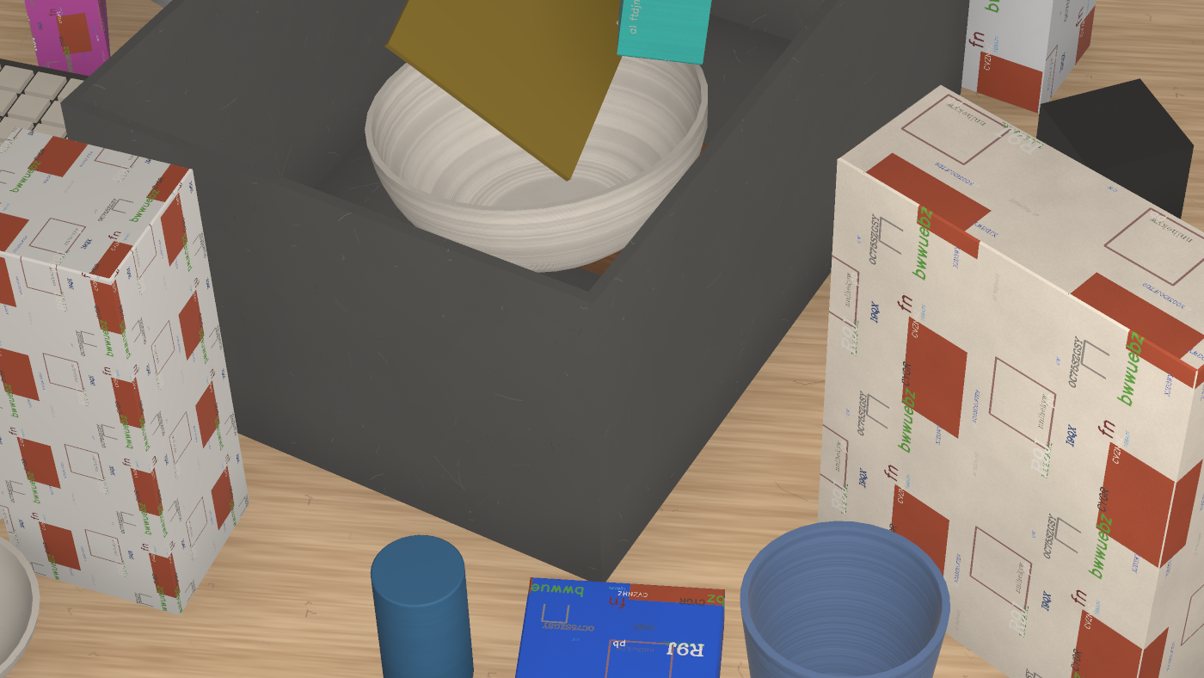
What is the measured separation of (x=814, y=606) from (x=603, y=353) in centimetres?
13.1

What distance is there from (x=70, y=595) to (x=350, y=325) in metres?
0.17

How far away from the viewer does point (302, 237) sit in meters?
1.10

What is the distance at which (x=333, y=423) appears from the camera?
1.17 meters

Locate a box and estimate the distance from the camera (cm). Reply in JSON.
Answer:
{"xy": [111, 373], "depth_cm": 104.1}

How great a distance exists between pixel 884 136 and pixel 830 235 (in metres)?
0.25

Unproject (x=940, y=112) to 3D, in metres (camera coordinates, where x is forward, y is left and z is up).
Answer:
(1.024, -0.131, 0.088)

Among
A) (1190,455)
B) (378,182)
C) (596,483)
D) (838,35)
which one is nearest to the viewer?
(1190,455)

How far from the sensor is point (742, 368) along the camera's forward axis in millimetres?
1217

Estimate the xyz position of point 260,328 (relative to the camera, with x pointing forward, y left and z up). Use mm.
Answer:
(1155, 149, 5)

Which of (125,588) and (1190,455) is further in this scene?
(125,588)

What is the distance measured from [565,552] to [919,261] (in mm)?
232

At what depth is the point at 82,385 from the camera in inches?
41.46

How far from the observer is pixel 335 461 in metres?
1.19

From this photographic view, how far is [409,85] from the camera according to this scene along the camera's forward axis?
1236mm

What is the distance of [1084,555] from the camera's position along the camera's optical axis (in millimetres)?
1025

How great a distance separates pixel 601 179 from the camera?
4.099 feet
